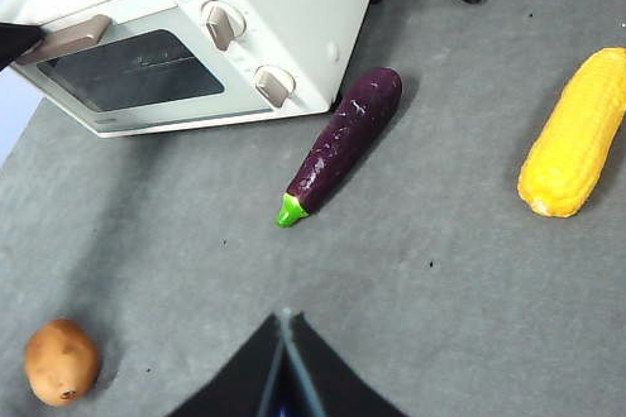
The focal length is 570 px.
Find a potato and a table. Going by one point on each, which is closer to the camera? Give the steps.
Potato: at (62, 360), depth ≈ 51.6 cm
Table: at (406, 296), depth ≈ 41.7 cm
Compare the depths: 41.7 < 51.6
Closer: table
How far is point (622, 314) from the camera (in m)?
0.335
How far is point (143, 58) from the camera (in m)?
0.543
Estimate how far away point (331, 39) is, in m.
0.514
